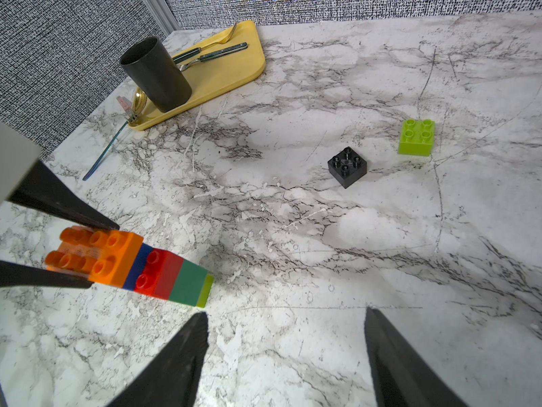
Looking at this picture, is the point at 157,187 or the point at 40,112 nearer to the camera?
the point at 157,187

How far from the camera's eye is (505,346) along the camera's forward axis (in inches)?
6.23

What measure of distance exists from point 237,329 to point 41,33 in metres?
0.772

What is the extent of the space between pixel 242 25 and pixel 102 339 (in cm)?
61.6

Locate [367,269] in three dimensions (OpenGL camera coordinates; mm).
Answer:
(93, -59, -214)

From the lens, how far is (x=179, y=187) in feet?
1.184

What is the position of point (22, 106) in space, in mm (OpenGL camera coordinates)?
(-584, 214, -567)

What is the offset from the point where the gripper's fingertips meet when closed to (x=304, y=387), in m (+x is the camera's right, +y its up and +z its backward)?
(0.021, -0.094, -0.095)

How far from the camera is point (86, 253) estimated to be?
15.7 cm

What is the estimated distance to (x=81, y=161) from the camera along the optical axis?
1.670ft

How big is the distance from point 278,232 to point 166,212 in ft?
0.596

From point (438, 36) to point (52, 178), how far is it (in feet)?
1.552

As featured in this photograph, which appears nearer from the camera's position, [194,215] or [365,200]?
[365,200]

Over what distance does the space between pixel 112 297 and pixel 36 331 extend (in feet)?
0.393

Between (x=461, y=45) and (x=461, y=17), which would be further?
(x=461, y=17)

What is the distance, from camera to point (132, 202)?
1.255ft

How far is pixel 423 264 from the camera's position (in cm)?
19.9

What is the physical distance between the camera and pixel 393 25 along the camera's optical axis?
0.367 m

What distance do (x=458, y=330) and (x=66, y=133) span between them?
0.879 metres

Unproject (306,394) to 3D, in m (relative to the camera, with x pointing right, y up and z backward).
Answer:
(0.030, -0.146, -0.189)

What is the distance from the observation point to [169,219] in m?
0.336

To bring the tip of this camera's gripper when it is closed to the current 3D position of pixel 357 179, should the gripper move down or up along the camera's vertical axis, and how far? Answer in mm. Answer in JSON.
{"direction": "up", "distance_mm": 75}

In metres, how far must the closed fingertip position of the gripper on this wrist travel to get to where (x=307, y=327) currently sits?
0.131

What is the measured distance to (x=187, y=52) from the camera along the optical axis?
22.28 inches

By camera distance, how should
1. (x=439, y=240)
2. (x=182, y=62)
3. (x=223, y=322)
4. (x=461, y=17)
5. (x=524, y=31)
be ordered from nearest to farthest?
1. (x=439, y=240)
2. (x=223, y=322)
3. (x=524, y=31)
4. (x=461, y=17)
5. (x=182, y=62)

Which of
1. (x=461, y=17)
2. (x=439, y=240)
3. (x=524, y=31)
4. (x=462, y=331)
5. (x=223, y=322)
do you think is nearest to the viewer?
(x=462, y=331)

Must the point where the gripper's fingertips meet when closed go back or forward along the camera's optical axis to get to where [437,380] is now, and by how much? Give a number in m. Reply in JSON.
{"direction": "back", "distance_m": 0.035}
